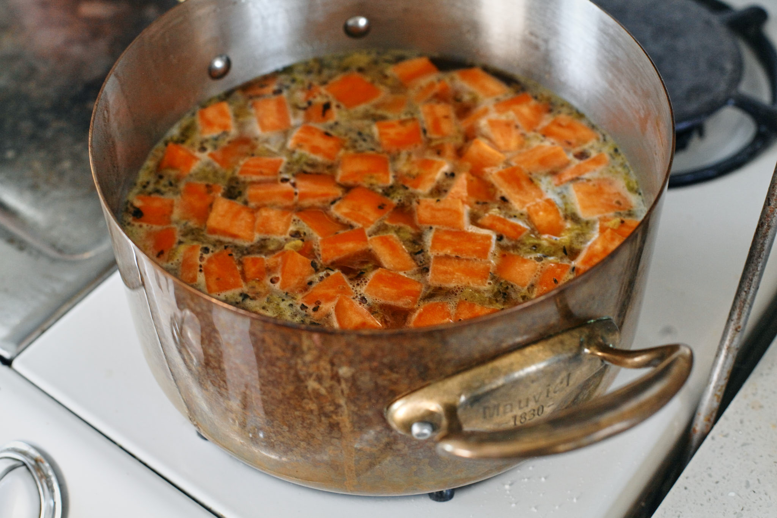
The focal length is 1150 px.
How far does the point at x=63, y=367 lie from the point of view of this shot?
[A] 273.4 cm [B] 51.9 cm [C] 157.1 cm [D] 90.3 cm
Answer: B
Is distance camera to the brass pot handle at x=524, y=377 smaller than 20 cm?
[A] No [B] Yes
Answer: A
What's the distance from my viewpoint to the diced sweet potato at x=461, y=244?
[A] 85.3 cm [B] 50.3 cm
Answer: B
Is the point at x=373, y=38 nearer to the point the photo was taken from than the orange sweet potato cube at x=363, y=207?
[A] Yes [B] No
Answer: B
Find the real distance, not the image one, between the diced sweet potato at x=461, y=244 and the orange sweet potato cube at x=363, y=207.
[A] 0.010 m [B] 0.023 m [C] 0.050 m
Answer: C
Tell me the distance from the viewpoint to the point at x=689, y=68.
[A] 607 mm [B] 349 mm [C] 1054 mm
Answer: A
